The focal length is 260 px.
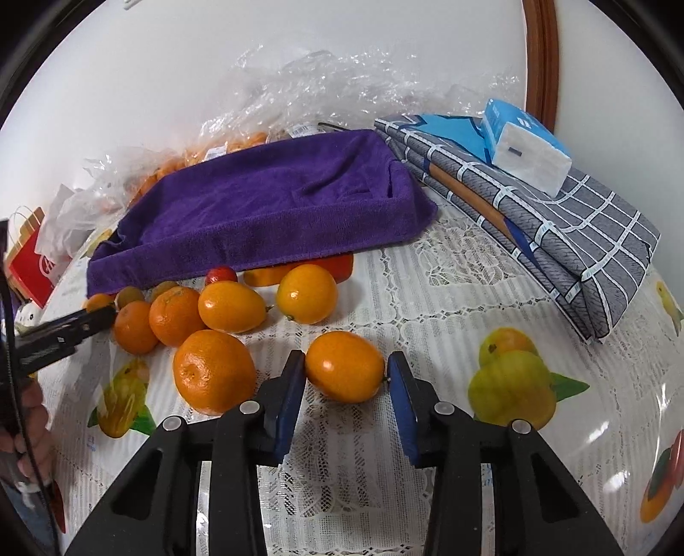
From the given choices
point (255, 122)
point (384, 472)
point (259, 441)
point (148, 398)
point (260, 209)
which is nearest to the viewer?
point (259, 441)

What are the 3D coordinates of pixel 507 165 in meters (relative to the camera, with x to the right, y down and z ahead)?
(0.167, -0.130, 0.213)

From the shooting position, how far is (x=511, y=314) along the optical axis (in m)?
0.140

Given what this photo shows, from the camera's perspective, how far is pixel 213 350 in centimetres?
10.6

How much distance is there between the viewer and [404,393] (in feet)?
0.275

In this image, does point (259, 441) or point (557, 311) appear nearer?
point (259, 441)

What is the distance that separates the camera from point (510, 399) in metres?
0.106

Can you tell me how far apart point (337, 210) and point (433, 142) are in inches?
5.34

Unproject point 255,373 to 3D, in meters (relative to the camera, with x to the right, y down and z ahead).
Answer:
(-0.044, 0.040, 0.118)

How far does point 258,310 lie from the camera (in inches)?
5.80

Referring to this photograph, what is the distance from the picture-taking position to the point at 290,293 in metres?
0.139

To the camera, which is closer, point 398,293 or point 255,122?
point 398,293

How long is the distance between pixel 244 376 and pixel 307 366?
3.0 cm

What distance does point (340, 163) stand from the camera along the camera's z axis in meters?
0.274

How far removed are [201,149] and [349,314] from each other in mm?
439

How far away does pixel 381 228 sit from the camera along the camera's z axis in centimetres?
17.6

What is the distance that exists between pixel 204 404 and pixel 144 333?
8.5 centimetres
